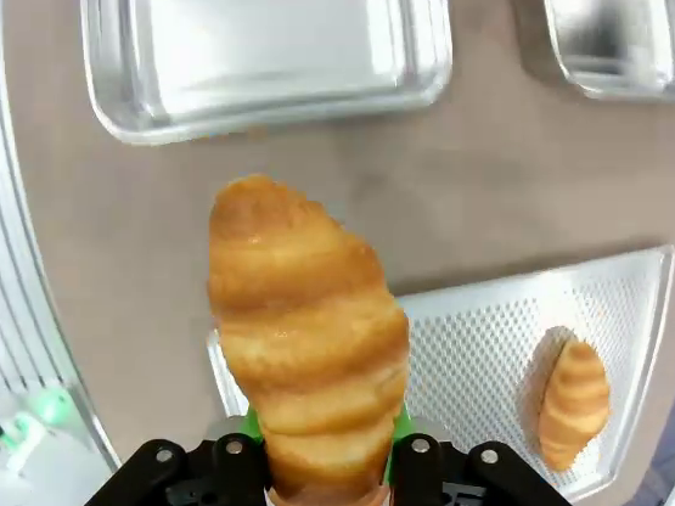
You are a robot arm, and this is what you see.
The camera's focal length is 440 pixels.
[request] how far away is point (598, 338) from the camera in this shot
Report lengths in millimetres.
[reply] around 348 millimetres
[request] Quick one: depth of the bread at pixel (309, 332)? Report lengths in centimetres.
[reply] around 10 centimetres
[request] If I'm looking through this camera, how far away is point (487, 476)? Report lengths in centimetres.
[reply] around 9 centimetres
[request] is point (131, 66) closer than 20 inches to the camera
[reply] yep
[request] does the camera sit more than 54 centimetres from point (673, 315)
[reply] nope
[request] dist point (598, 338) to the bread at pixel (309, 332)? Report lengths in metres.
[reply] around 0.35 metres
